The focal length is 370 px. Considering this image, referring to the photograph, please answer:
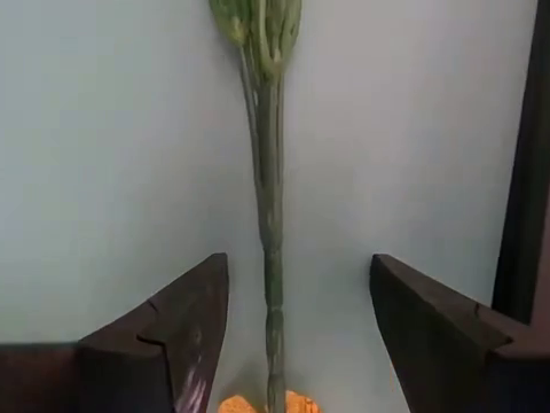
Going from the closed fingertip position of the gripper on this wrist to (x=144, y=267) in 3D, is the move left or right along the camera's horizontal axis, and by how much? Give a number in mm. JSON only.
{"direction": "left", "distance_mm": 49}

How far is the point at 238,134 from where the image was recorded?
0.384 feet

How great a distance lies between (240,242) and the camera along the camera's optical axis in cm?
11.6

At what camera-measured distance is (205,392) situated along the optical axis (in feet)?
0.275

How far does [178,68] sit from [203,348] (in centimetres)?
8.5

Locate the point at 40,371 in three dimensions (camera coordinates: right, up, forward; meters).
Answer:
(-0.022, -0.015, 0.034)

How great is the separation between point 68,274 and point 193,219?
0.143ft

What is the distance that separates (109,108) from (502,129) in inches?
4.86

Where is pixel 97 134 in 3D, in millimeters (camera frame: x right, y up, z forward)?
(-57, 23, 117)

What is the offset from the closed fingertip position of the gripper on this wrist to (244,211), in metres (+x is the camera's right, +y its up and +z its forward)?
(-0.018, 0.017, 0.007)

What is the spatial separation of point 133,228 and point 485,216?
4.30 inches

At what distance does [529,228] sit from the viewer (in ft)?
0.341

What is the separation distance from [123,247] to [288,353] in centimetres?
6.1

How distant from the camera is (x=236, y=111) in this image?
0.384 ft

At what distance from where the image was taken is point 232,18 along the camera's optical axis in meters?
0.104

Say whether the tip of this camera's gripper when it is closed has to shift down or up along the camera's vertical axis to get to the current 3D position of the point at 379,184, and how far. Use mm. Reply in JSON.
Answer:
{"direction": "up", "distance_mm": 25}

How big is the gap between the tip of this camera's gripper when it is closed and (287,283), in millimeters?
9

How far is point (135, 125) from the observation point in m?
0.117

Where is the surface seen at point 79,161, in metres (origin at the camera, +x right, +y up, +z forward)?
(-0.063, 0.014, 0.117)

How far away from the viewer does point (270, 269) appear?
110 millimetres

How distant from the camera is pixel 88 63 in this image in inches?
4.65
